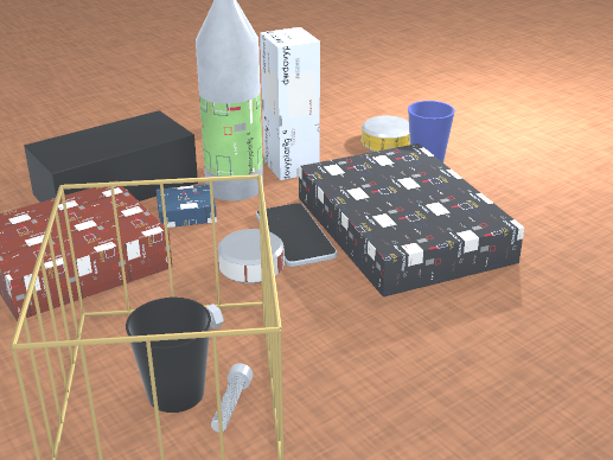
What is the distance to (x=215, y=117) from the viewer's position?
119.3 centimetres

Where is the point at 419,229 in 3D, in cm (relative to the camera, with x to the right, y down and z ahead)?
(14.3, -0.1, 107.7)

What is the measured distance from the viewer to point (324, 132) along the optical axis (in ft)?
4.817

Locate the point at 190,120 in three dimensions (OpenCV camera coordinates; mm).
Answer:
(-209, -197, 1515)

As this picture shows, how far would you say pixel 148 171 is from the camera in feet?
4.075

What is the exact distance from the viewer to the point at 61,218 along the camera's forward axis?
1096 millimetres

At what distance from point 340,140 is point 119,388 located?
67.8 centimetres

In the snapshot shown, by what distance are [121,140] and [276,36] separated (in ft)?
0.906

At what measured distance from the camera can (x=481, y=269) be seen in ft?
3.570

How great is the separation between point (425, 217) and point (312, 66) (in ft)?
0.982

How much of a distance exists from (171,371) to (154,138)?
0.511m

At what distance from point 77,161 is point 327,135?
45.5 centimetres

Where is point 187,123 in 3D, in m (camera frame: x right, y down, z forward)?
(-0.211, -0.189, 1.501)

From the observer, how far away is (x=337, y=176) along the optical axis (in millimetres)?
1204

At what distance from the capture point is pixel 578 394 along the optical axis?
895 mm

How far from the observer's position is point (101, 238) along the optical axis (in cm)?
105.2

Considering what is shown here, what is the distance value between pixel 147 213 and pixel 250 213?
17.4 centimetres

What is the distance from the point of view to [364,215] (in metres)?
1.108
